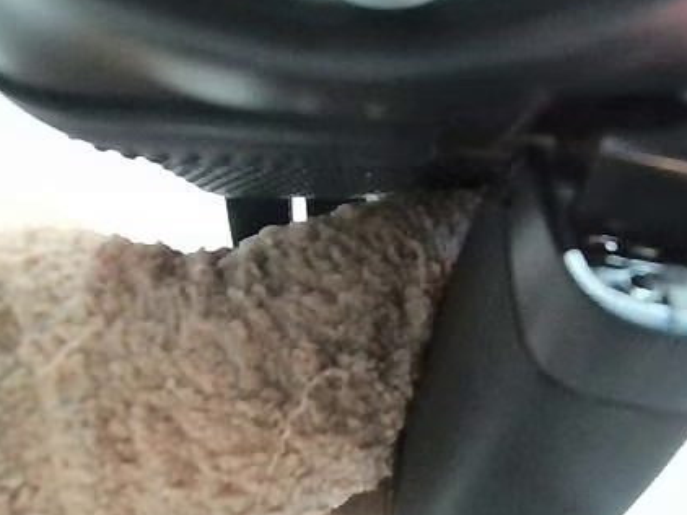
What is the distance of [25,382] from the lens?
77 mm

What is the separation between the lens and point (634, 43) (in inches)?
2.11

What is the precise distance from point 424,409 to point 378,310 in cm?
1.7

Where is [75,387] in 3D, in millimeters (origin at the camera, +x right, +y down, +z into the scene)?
(-40, 20, 76)

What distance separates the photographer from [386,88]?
0.190 ft

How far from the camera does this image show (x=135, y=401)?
74 mm

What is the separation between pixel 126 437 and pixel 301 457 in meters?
0.03

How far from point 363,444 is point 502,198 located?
0.04 m

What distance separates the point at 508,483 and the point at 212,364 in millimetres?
45

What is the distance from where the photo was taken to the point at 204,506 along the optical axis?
0.07 metres

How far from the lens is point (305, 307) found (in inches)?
2.82

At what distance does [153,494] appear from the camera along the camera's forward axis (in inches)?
2.96

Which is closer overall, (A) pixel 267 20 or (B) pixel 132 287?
(A) pixel 267 20

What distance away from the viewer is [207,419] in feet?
0.24

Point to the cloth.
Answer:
[80, 413]

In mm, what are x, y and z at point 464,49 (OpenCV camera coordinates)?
(13, -22, 55)

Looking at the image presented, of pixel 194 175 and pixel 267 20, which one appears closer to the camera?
pixel 267 20
